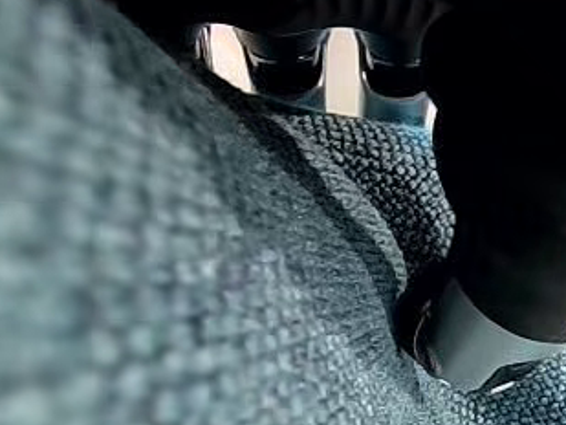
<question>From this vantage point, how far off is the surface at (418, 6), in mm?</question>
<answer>The depth is 91 mm.</answer>
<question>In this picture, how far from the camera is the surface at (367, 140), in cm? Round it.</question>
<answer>Looks like 11 cm.</answer>
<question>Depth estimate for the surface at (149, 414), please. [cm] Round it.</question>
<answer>About 5 cm from the camera.</answer>
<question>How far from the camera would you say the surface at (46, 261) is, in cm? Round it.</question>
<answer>The depth is 4 cm.</answer>
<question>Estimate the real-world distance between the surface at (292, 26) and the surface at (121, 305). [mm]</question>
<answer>I get 59 mm.</answer>
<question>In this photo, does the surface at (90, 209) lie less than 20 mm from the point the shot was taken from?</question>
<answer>No</answer>
